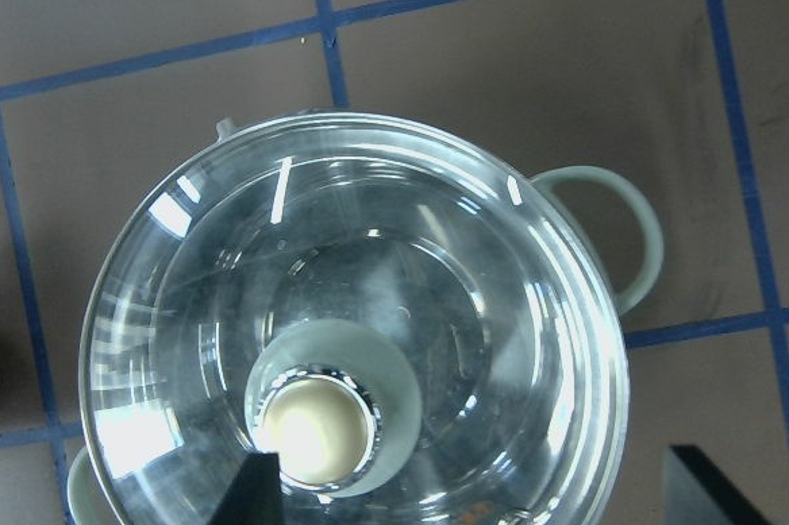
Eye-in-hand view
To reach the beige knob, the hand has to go left.
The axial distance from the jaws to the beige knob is 6.4 cm.
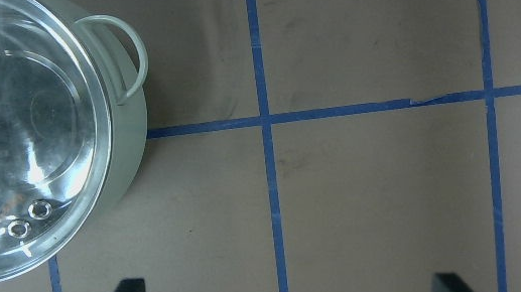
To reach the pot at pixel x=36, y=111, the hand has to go left.
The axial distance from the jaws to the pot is 24.6 cm.
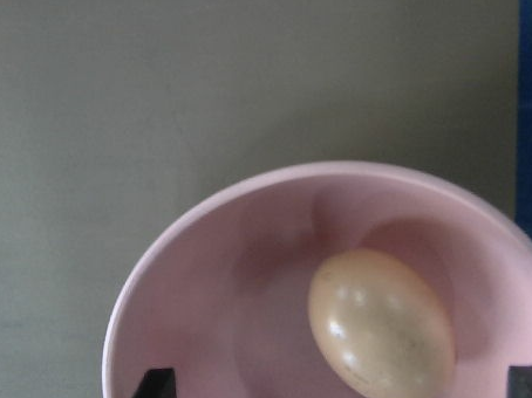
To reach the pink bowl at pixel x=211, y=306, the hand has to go left.
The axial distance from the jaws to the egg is 1.1 cm.
